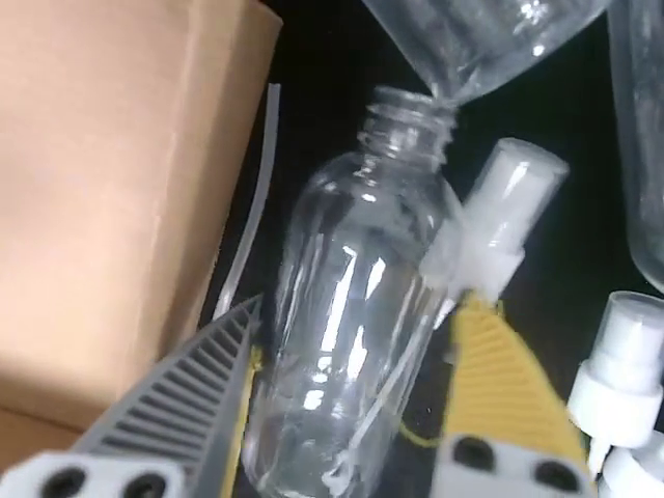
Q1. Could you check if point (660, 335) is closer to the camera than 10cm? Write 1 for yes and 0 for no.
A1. 0

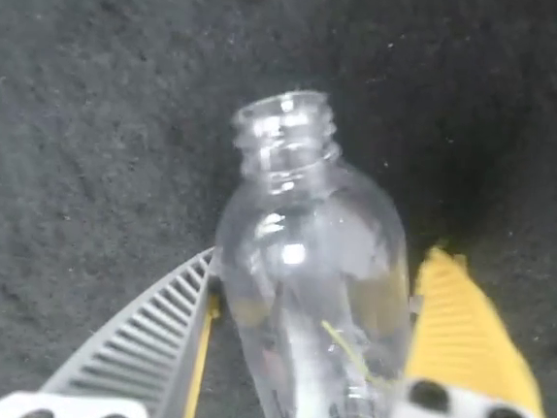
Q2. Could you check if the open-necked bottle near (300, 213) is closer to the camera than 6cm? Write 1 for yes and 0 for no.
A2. 0

